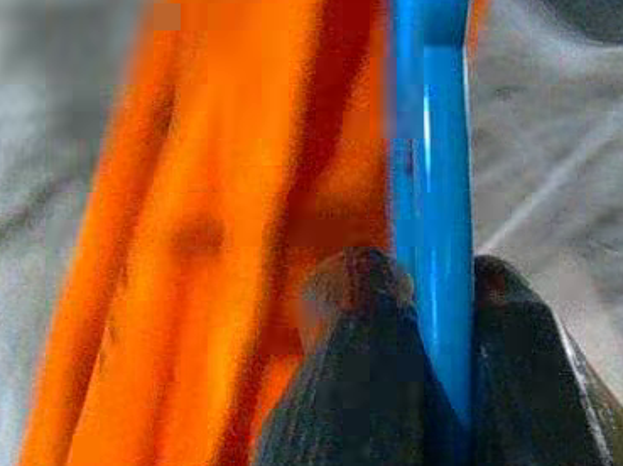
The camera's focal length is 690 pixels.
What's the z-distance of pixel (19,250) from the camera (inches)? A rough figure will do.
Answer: 40 inches
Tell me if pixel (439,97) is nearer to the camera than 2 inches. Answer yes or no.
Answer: No
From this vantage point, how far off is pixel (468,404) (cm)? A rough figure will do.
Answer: 7 centimeters
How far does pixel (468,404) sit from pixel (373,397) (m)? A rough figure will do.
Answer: 0.01 meters
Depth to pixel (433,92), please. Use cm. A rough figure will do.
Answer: 7 centimeters
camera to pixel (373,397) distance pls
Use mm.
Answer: 62 millimeters
